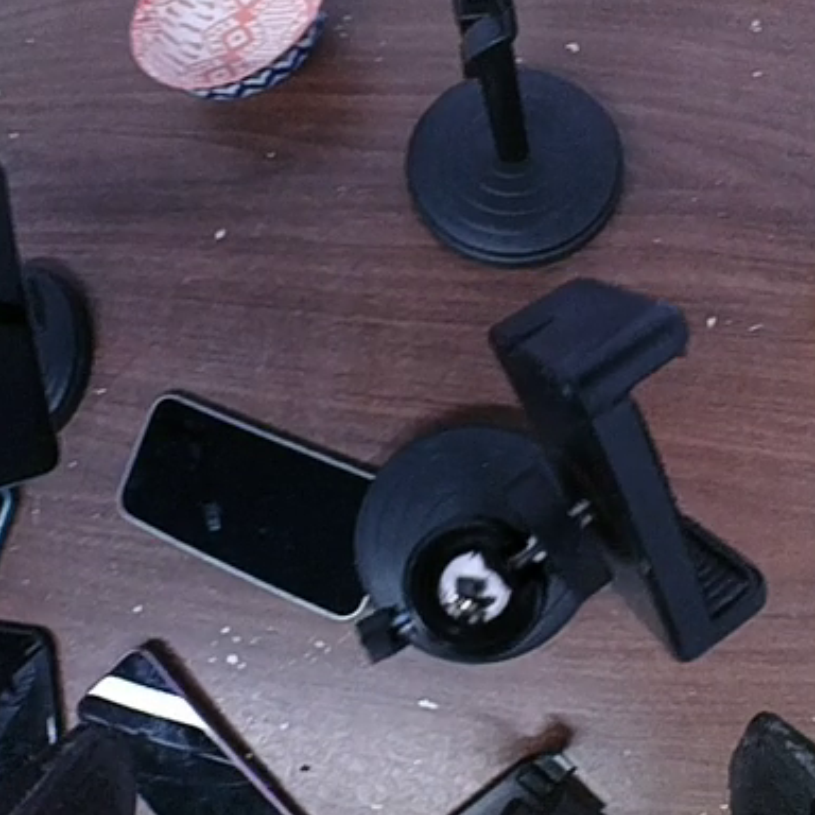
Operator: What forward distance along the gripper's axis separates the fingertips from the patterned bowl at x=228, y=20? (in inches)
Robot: Approximately 15.5 in.
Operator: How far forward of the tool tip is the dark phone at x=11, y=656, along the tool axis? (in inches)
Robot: The dark phone at x=11, y=656: 8.1 in.
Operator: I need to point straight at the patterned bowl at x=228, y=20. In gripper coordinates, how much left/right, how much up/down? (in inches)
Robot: It's 4.7 in left and 5.3 in up.
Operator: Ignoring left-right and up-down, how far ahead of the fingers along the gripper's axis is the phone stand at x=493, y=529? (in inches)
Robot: Roughly 1.8 in ahead of the tips.
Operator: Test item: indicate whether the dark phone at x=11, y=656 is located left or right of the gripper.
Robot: Hmm, left.
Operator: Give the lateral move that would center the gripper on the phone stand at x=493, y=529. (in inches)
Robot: I'd say 0.5 in right.
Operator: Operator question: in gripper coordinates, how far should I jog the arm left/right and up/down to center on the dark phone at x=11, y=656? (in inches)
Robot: Move 9.7 in left and 8.3 in down.
